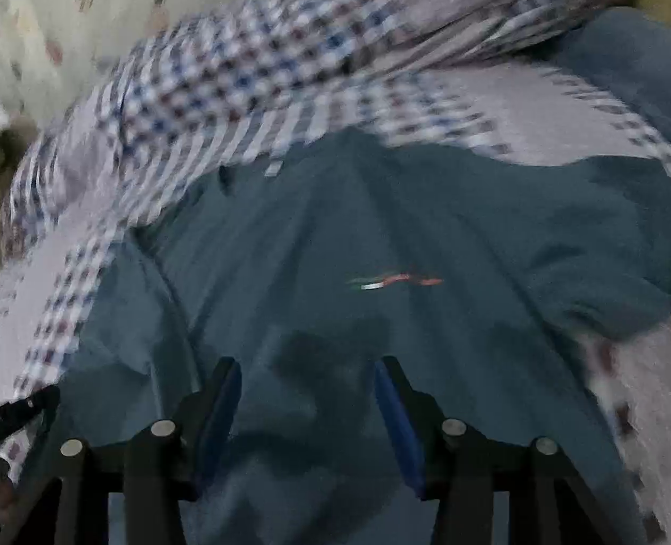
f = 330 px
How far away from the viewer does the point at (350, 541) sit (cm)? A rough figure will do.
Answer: ~13 centimeters.
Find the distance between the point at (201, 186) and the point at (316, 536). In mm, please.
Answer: ~416 millimeters.
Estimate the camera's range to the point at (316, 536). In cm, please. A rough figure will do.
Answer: ~14 centimeters.
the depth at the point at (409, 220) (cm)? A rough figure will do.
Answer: ~27 centimeters.
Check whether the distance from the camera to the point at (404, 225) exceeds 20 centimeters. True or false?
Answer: True.
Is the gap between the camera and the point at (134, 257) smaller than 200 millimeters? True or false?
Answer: False.
